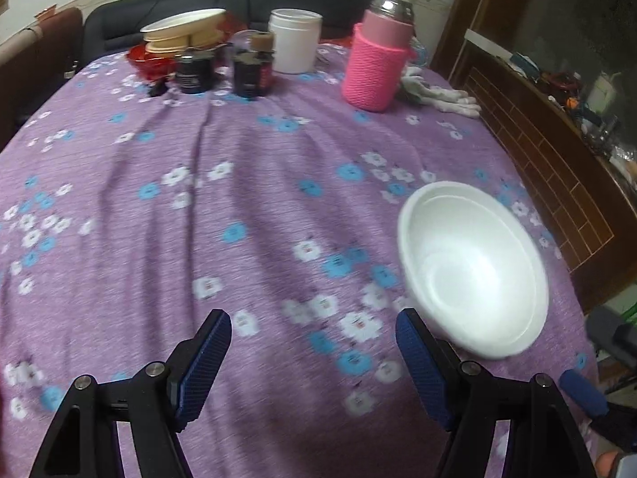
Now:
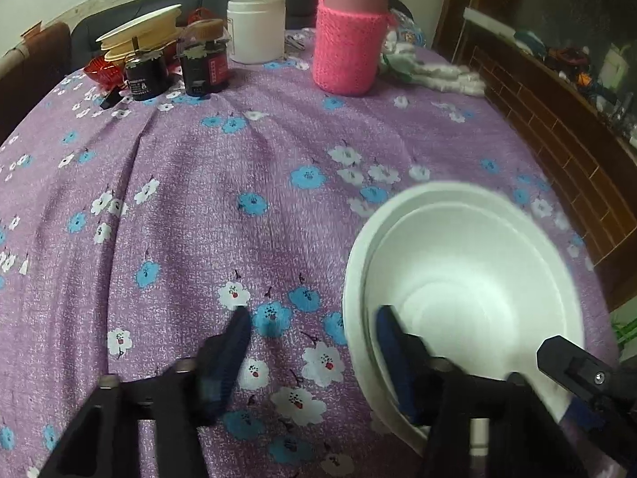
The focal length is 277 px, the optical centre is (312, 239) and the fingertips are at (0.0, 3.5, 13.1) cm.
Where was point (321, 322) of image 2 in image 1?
[370, 270]
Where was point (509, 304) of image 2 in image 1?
[495, 273]
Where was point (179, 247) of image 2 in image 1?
[257, 215]
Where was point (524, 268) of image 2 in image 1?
[505, 246]
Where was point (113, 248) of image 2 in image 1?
[192, 213]
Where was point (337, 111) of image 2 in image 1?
[366, 123]
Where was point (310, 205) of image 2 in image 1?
[354, 192]
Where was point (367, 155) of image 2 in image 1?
[390, 160]
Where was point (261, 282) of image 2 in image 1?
[329, 241]
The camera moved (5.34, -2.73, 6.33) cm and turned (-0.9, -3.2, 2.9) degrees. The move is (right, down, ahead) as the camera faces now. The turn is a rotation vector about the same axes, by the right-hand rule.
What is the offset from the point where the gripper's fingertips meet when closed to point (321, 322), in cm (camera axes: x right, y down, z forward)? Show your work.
Same point in image 1: (370, 270)
Lens distortion: small
With the camera's turn undone = (370, 270) rotated by (0.9, 3.2, -2.9) degrees = (388, 263)
Parallax in x = 388 − 321 = 67 px
Pixels from centre = 388 − 312 = 76 px
Depth = (focal length × move right − pixels from centre × move ahead) / parallax = (277 × 5.34 − 76 × 6.33) / 67 = (1479.18 − 481.08) / 67 = 998.1 / 67 = 14.9 cm
Right of the camera = (x − centre x) × depth / focal length = (321 − 312) × 14.9 / 277 = 0.5 cm
Down from the camera = (y − centre y) × depth / focal length = (322 − 239) × 14.9 / 277 = 4.5 cm
Offset = (right, down, depth) − fingertips = (0.5, 4.5, 14.9) − (0.0, 3.5, 13.1) = (0.5, 1.0, 1.8) cm
Between the fingers? maybe
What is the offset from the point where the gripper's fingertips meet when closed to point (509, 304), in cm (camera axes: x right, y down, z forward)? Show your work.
Same point in image 1: (495, 273)
Lens distortion: too large to triangulate
Depth ≈ 14.4 cm
Right of the camera ≈ 12.8 cm
Down from the camera ≈ 4.2 cm
Offset = (right, down, depth) − fingertips = (12.8, 4.2, 14.4) − (0.0, 3.5, 13.1) = (12.8, 0.7, 1.3) cm
Between the fingers? no
